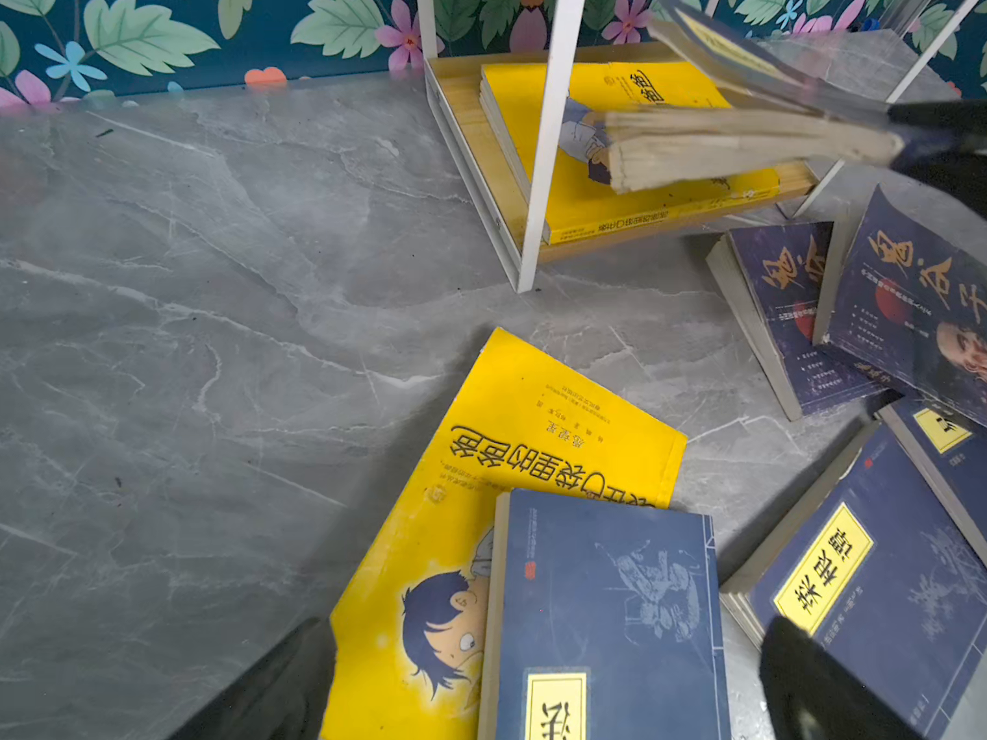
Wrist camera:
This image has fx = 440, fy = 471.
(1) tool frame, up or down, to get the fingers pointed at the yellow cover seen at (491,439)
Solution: down
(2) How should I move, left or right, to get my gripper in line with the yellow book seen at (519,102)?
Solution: left
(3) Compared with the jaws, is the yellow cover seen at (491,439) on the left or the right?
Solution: left
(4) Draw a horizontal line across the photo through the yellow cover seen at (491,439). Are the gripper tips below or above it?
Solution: below
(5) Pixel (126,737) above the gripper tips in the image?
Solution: no
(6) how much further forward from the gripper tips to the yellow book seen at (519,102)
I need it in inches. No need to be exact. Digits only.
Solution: 12
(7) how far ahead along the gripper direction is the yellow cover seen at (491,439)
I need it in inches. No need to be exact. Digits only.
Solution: 6
